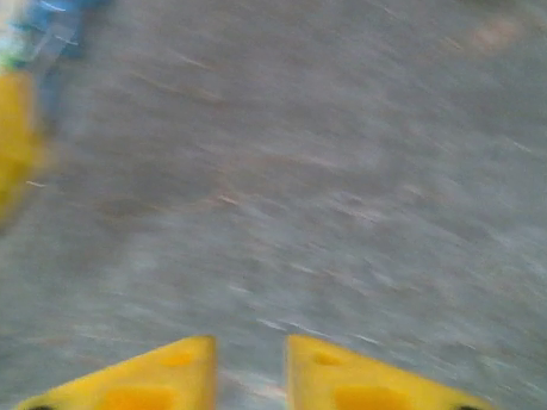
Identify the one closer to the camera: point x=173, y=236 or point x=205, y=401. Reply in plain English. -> Pretty sure it's point x=205, y=401.
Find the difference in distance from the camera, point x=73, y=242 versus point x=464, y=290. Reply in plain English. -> Point x=73, y=242 is 0.154 metres farther back.
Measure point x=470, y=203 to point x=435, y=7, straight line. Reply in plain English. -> Estimated: 0.092 metres.
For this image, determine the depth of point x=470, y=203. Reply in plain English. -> About 0.186 metres.
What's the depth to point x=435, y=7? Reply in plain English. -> Somewhere near 0.210 metres.
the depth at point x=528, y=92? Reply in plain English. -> Its depth is about 0.182 metres.
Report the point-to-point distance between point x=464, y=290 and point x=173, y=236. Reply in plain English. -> roughly 0.163 metres
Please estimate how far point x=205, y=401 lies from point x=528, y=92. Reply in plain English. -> Somewhere around 0.172 metres.
